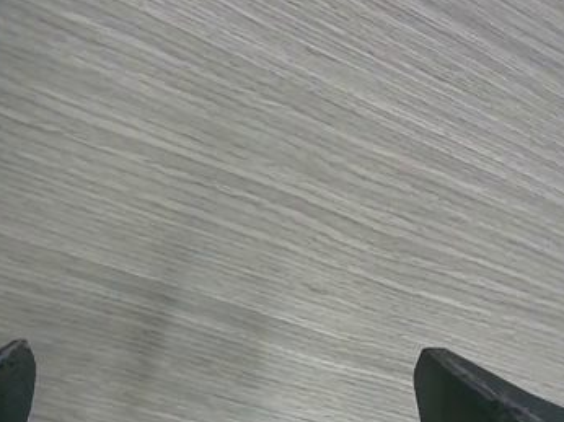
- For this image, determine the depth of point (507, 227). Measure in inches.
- 11.1 inches
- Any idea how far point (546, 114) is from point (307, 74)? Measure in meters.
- 0.123 meters
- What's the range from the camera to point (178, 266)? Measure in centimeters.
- 21.6 centimeters
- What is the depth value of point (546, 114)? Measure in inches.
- 12.0 inches
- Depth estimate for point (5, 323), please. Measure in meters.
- 0.189 meters
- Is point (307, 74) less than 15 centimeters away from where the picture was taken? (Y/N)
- N
